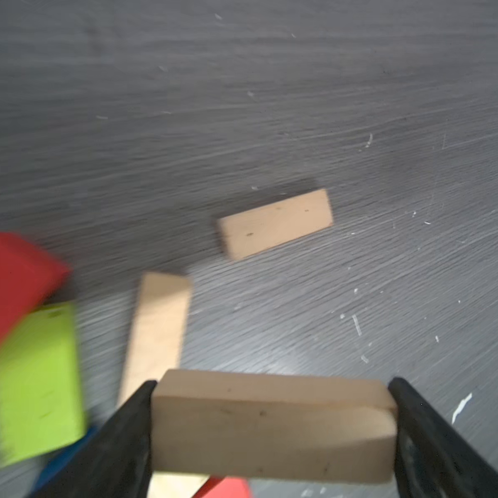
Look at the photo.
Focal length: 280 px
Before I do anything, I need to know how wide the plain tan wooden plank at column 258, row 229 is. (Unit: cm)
2.4 centimetres.
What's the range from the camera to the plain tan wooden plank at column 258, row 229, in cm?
16.9 centimetres.
